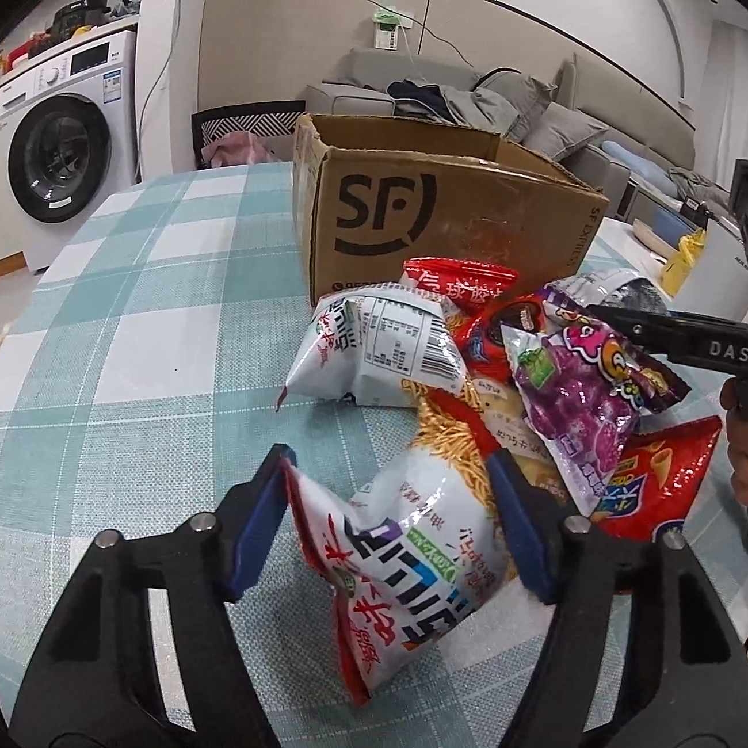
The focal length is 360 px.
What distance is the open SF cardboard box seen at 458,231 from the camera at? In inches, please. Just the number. 9.3
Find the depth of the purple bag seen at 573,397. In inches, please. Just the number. 6.4
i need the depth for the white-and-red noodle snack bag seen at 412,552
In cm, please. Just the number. 9.2
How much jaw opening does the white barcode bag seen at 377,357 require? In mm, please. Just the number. 78
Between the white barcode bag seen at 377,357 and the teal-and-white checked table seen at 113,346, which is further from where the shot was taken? teal-and-white checked table
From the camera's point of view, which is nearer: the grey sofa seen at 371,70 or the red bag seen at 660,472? red bag
